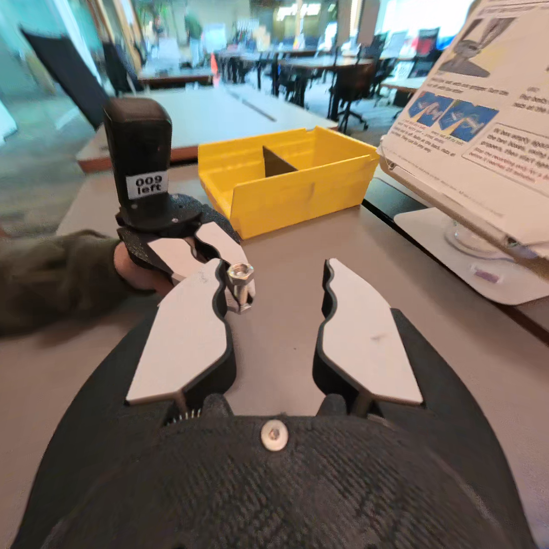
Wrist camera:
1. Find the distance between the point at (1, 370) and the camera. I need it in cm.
approx. 24.5 cm
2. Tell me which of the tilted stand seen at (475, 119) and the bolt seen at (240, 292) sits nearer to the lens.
the bolt
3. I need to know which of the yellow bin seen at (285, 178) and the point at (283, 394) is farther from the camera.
the yellow bin seen at (285, 178)
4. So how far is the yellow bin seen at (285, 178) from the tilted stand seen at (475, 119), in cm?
approx. 23.3 cm
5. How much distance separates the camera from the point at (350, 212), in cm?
approx. 45.8 cm
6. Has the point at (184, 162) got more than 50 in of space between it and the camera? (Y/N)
N
